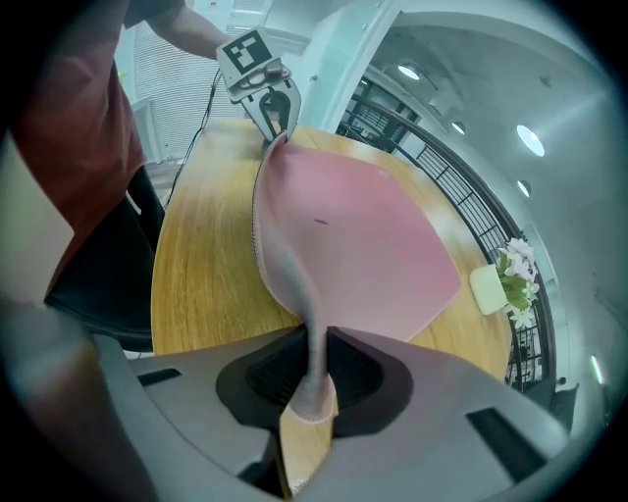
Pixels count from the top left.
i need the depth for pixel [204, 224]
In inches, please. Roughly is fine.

5

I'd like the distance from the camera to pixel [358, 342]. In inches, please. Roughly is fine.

3

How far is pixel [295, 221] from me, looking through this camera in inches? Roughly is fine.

7

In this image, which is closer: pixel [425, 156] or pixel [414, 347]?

pixel [414, 347]

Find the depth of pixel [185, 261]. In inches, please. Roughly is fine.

4

